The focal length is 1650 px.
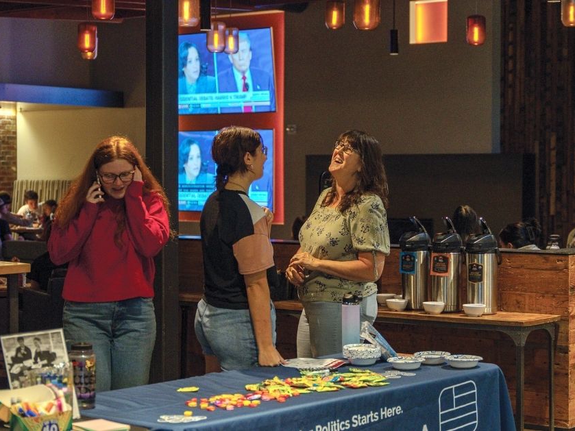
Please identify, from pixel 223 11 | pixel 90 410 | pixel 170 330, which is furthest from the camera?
pixel 223 11

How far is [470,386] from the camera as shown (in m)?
5.86

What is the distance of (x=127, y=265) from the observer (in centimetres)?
628

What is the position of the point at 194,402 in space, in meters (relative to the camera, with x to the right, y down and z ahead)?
(-0.27, 0.54, 4.81)

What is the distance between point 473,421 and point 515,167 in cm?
1134

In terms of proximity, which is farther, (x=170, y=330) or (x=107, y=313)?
(x=170, y=330)

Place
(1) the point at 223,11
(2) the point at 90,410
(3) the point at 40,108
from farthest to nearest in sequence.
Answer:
(3) the point at 40,108, (1) the point at 223,11, (2) the point at 90,410

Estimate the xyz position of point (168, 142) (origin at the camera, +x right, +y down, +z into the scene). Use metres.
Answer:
(-0.55, -0.34, 7.65)

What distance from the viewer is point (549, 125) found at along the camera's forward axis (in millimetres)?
17815

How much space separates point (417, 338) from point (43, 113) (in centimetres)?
1813

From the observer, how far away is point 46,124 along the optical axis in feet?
88.5

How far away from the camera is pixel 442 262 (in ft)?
28.8

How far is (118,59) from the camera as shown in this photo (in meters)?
25.3

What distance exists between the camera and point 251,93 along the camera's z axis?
2152cm

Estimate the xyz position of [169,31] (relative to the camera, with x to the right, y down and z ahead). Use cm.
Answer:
(-54, -85, 762)

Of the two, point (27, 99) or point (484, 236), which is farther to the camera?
point (27, 99)

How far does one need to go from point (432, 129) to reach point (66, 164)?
952 cm

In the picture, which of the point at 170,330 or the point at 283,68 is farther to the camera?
the point at 283,68

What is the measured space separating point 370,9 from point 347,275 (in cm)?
677

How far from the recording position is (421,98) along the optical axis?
1882 cm

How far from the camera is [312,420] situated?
15.8 feet

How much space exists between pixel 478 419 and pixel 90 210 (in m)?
1.66

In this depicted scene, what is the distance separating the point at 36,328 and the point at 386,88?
910cm
